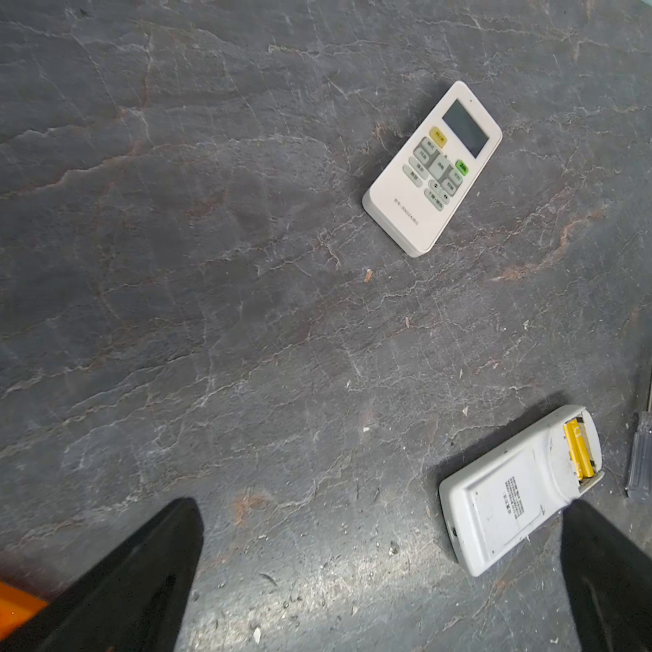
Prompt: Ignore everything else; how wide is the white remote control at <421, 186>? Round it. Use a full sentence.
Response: The width across the white remote control at <421, 186> works out to 0.06 meters.

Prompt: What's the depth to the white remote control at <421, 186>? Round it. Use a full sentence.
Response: Measured from the camera, the white remote control at <421, 186> is 0.24 meters away.

